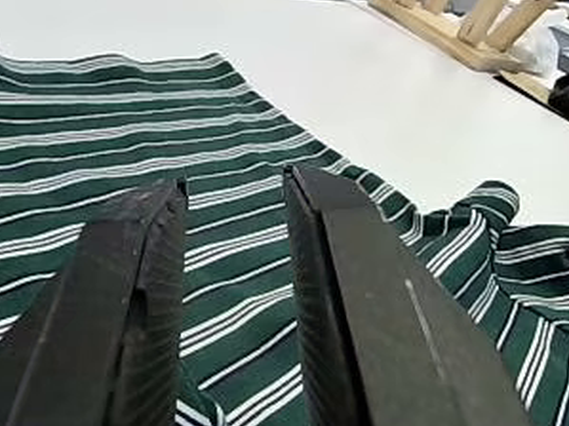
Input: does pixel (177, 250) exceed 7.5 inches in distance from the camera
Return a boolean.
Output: false
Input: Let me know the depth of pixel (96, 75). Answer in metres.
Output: 0.38 metres
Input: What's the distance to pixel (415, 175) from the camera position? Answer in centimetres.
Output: 50 centimetres
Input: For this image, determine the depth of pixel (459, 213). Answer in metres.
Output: 0.41 metres
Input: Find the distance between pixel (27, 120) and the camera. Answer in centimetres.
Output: 30 centimetres
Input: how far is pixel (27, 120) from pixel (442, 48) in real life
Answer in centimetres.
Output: 75 centimetres
